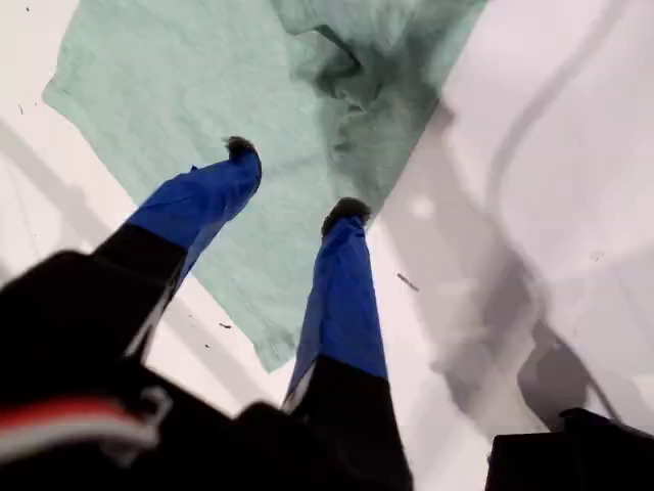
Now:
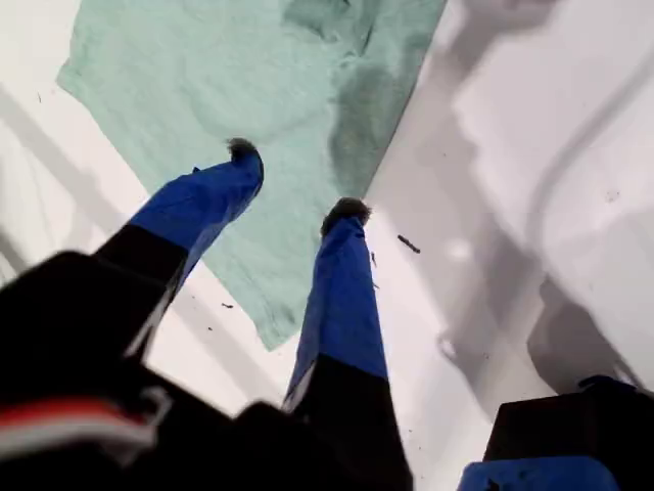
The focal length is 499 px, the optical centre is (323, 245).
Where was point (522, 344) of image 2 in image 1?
[512, 377]
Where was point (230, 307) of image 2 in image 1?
[228, 327]
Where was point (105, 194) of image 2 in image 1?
[96, 212]
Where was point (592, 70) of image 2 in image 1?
[589, 143]
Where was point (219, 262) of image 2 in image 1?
[218, 285]
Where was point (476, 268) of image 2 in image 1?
[472, 309]
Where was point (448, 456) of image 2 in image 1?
[438, 470]
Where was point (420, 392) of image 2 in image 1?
[414, 414]
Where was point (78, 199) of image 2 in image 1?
[65, 214]
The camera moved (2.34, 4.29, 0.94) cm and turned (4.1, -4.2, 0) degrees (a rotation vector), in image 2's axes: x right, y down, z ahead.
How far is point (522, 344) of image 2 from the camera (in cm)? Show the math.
Same point in image 1: (512, 377)
Lens distortion: small
Without the rotation = (512, 377) rotated by (-4.1, 4.2, 0) degrees = (560, 421)
Parallax in y = 421 - 344 = 77 px
Pixels from centre = 421 - 245 = 176 px
Depth = (focal length * move down - pixels from centre * move ahead) / parallax = (499 * 4.29 - 176 * 0.94) / 77 = (2140.71 - 165.44) / 77 = 1975.27 / 77 = 25.7 cm
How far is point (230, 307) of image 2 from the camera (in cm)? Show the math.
Same point in image 1: (228, 327)
Lens distortion: small
Without the rotation = (228, 327) rotated by (-4.1, 4.2, 0) degrees = (264, 363)
Parallax in y = 363 - 307 = 56 px
Pixels from centre = 363 - 245 = 118 px
Depth = (focal length * move down - pixels from centre * move ahead) / parallax = (499 * 4.29 - 118 * 0.94) / 56 = (2140.71 - 110.92) / 56 = 2029.79 / 56 = 36.2 cm
